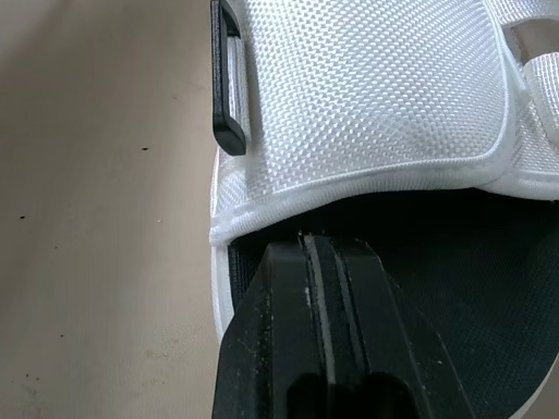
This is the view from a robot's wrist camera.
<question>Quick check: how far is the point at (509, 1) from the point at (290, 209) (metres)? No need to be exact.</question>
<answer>I get 0.10 meters.</answer>
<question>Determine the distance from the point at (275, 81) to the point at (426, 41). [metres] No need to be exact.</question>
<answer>I'd say 0.04 meters.</answer>
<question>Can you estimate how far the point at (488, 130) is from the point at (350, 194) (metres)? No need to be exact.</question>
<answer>Around 0.04 meters, point to point.</answer>
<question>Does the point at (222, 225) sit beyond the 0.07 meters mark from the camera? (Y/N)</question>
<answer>Y</answer>
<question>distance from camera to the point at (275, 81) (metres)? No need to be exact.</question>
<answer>The depth is 0.10 meters.</answer>
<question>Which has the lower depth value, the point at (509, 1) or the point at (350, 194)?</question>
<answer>The point at (350, 194) sits closer.</answer>
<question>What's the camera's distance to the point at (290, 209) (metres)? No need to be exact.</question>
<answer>Approximately 0.09 meters.</answer>
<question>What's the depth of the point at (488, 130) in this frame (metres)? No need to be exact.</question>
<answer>Its depth is about 0.10 meters.</answer>
